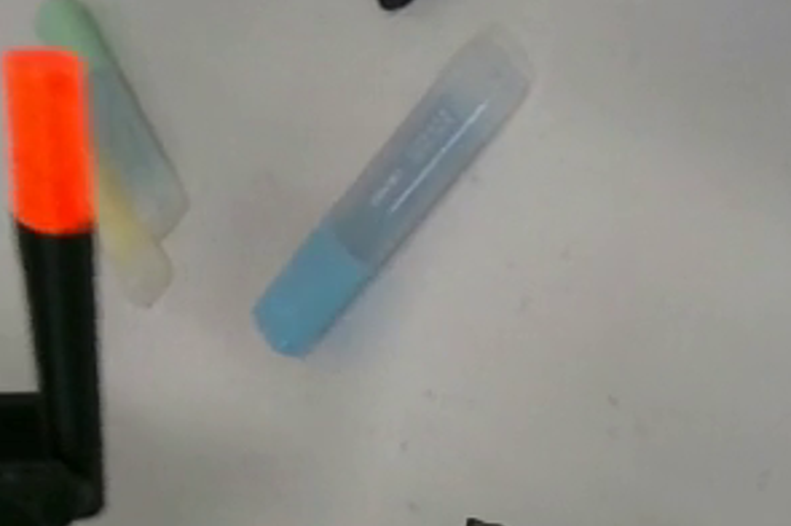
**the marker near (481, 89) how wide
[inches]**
Looks like 0.9in.

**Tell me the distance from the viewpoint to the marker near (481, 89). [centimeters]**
Close to 29.7cm.

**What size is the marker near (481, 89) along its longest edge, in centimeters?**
That's around 11.8cm.

